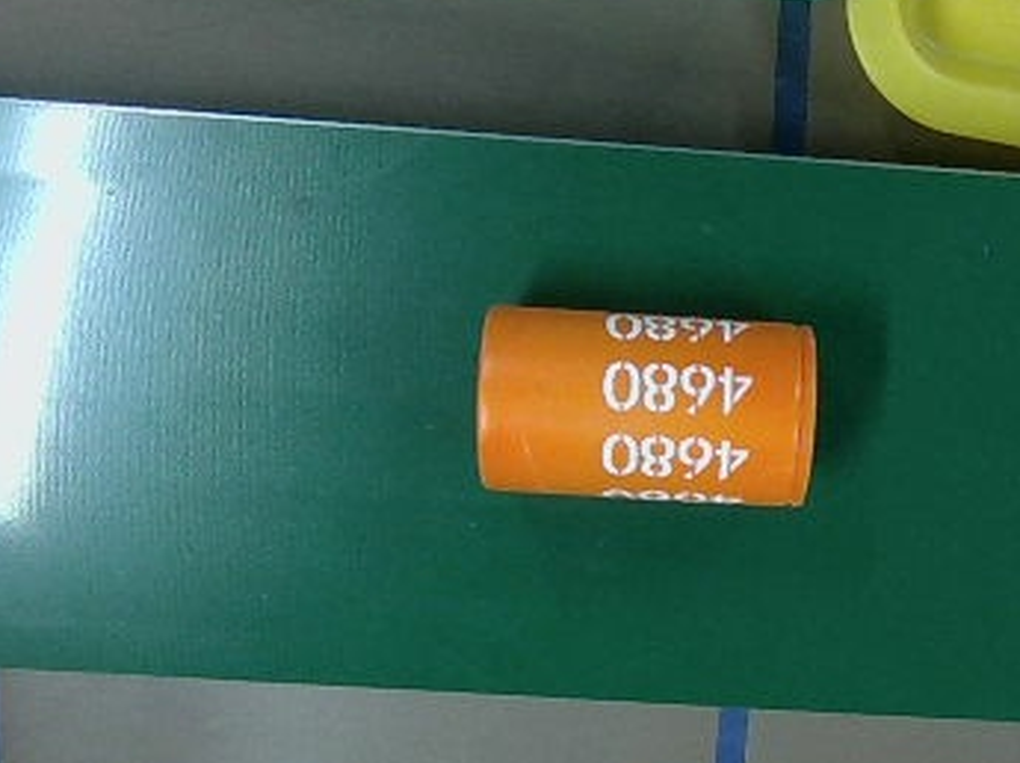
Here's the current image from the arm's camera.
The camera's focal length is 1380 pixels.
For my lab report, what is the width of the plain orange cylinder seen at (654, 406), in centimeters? 4
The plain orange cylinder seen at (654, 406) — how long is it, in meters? 0.08
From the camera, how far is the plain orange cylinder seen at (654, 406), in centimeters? 32
